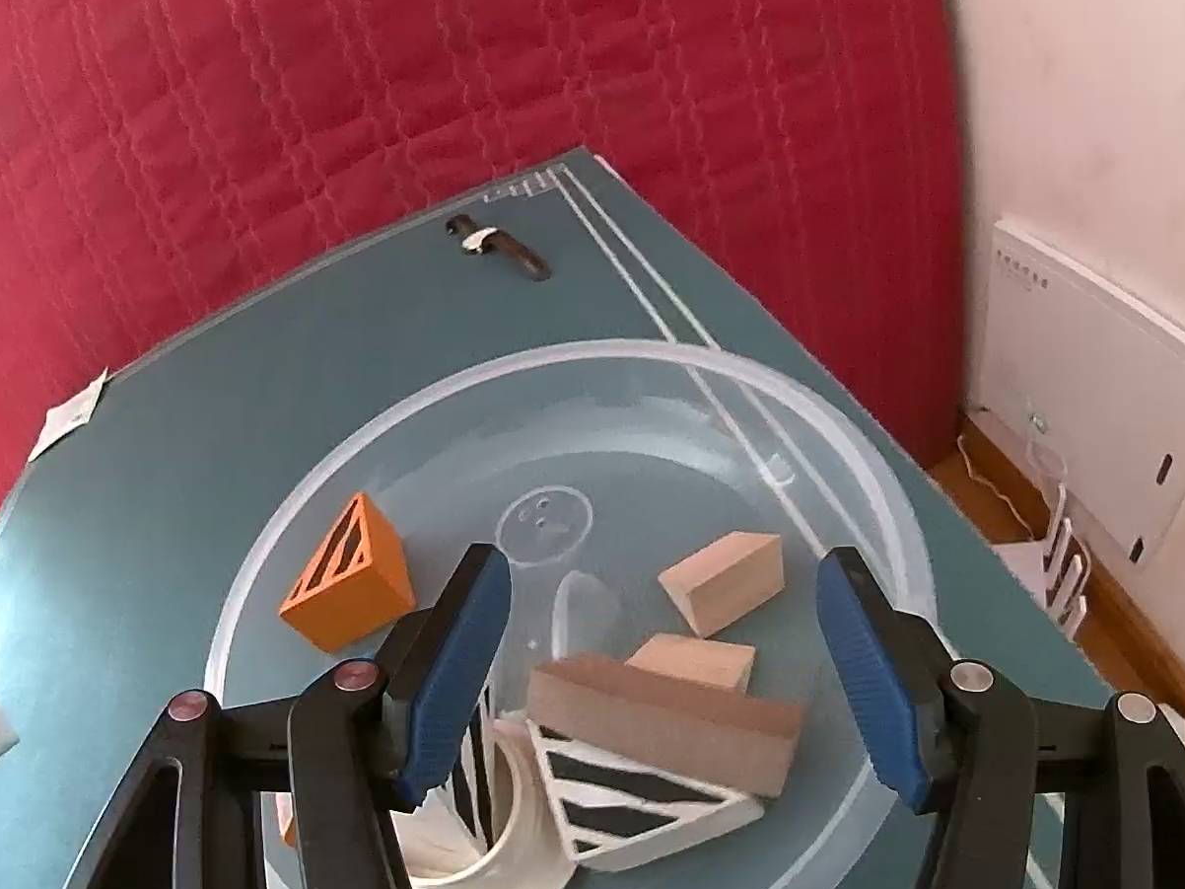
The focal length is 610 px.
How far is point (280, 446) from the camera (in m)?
0.301
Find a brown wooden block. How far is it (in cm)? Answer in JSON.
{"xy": [698, 730], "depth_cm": 11.5}
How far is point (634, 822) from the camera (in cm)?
10.4
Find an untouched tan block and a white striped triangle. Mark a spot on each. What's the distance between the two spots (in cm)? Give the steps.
Untouched tan block: at (731, 574), depth ≈ 16.3 cm
White striped triangle: at (621, 815), depth ≈ 10.6 cm
Gap across the image ≈ 4.7 cm
Depth gap = 16.3 - 10.6 = 5.7 cm
Total distance = √(gap across the image² + depth gap²) = √(4.7² + 5.7²) = 7.4 cm
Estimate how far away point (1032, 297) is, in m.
0.695
